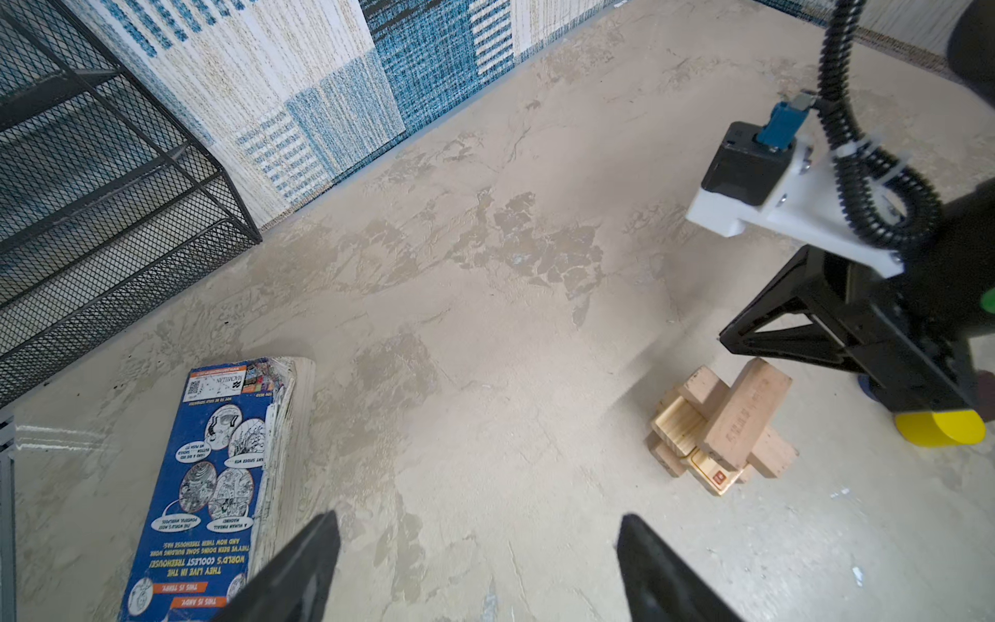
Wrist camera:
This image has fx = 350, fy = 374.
Please report the distance between the lens and the blue printed book. Round it. Don't use digits. -> thirty centimetres
How far must I translate sideways so my jaws align with the blue printed book? Round it. Don't use digits. -> left twenty-three centimetres
